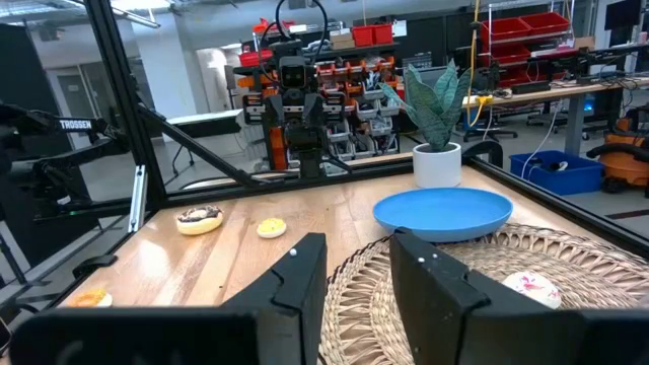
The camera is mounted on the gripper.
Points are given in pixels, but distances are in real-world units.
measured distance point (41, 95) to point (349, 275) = 10 ft
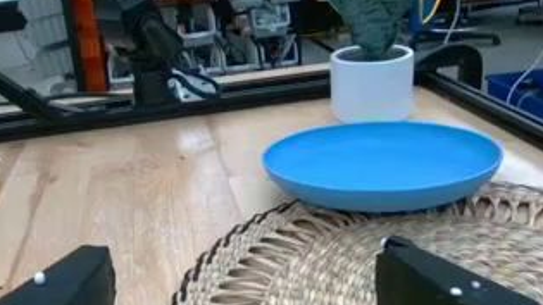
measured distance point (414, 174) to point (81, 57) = 8 ft
